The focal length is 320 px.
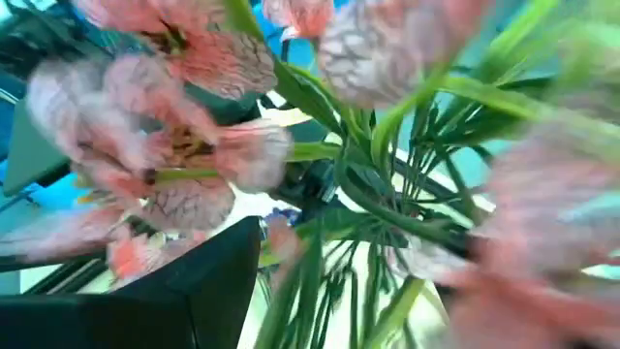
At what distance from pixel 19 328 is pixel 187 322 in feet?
0.084

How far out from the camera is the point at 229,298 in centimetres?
7.6

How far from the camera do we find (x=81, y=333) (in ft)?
0.117

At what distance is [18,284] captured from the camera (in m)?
0.664

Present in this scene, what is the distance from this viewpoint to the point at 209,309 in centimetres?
6.6

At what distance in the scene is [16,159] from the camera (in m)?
0.887

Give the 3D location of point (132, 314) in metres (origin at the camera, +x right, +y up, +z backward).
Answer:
(-0.025, -0.019, -0.042)

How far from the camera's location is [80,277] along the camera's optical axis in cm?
62.0

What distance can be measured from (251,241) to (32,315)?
0.057m

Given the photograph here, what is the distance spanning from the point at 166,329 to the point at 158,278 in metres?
0.016

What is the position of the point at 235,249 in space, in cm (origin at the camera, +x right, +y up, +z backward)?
(-2.0, -1.9, -8.0)

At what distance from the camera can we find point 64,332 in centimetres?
3.6

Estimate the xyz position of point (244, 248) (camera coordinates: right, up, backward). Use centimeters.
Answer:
(-1.9, -2.0, -8.5)

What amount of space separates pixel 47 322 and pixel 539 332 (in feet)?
0.251

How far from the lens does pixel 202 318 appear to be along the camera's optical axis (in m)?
0.063

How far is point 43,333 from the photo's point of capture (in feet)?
0.117

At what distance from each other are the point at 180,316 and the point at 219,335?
0.021 metres
